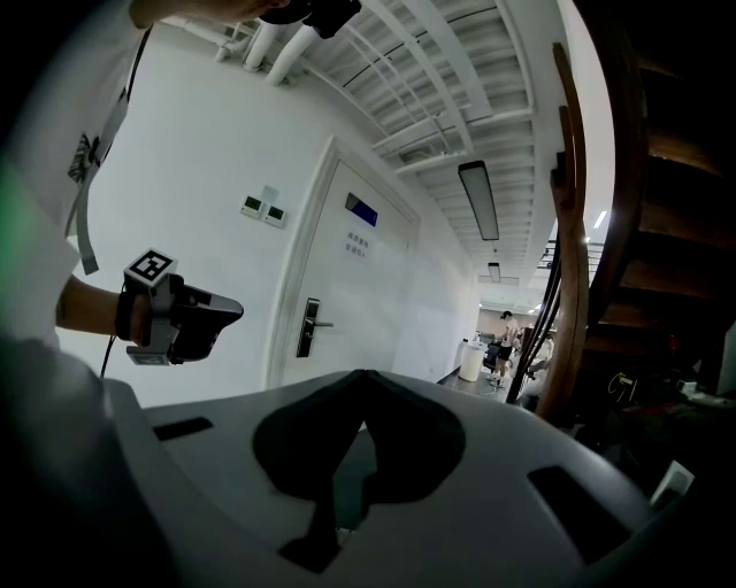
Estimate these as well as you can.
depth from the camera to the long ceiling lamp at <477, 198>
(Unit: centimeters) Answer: 124.7 centimeters.
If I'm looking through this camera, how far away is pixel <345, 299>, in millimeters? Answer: 1084 millimeters.
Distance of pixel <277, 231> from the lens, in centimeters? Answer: 74.7 centimeters.
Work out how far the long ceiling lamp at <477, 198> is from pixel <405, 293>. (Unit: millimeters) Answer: 1082 millimeters.
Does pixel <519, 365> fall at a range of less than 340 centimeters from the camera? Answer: Yes.
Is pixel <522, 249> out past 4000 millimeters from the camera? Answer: No.
